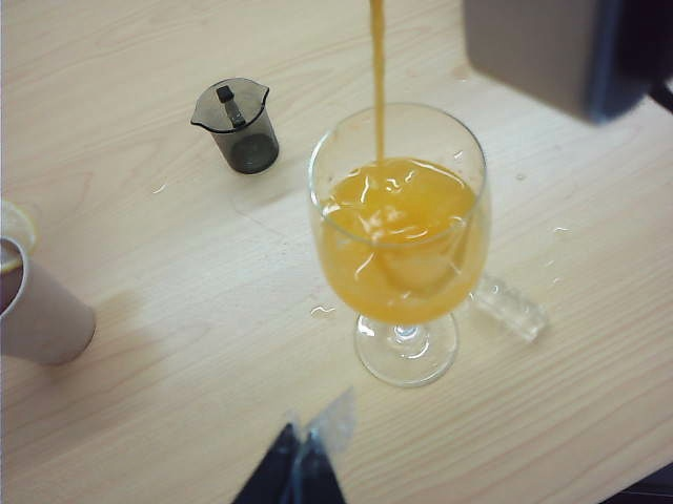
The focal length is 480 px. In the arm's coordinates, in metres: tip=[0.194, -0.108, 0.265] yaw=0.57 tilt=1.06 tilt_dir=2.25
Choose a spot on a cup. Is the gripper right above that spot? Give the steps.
Cup: at (47, 326)
Going straight down, the gripper lands: below the picture
Gap right in the picture ~ -0.233 m
Gap up in the picture ~ 0.108 m
Picture right, in the arm's axes = (cos(yaw), sin(yaw)) = (cos(0.57), sin(0.57)) = (0.842, 0.540)
Picture up, in the arm's axes = (-sin(yaw), cos(yaw)) = (-0.540, 0.842)
Move = gap right * picture right + gap up * picture up = -0.233 * (0.842, 0.540) + 0.108 * (-0.540, 0.842) = (-0.255, -0.035) m
Goal = tip + move = (0.194, -0.108) + (-0.255, -0.035) = (-0.061, -0.143) m
Distance to move = sqrt((-0.255)**2 + (-0.035)**2) = 0.257 m
Lined up (within 0.02 m)? 0.257 >= 0.02, so no
